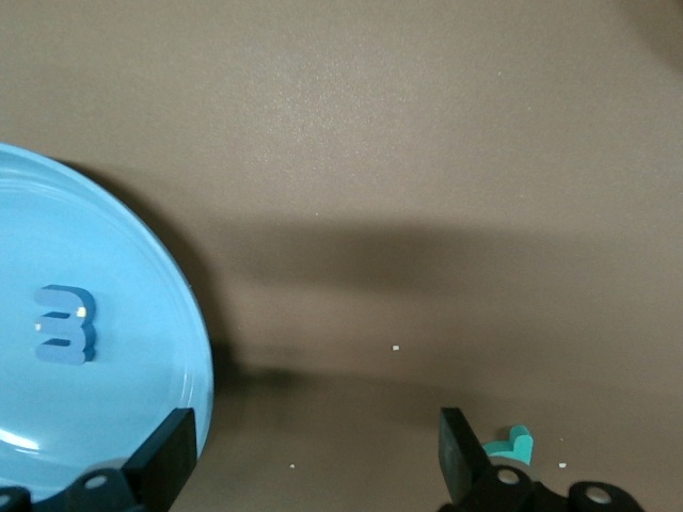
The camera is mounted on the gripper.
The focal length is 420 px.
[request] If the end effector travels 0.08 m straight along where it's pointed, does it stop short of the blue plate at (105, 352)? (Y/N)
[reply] N
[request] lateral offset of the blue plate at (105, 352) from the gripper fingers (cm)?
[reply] It's 10.6 cm to the left.
